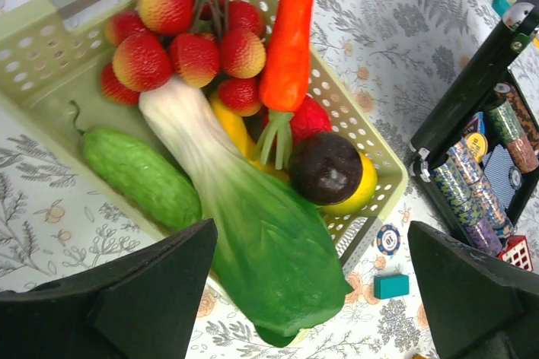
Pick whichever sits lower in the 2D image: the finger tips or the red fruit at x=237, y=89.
the finger tips

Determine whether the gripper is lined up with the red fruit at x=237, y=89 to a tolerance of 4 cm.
no

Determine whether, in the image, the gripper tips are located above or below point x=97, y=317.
above

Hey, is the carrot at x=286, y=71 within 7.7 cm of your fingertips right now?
no

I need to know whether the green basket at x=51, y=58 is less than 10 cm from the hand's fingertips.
no

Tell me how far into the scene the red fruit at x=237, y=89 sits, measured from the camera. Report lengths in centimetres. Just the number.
27.9

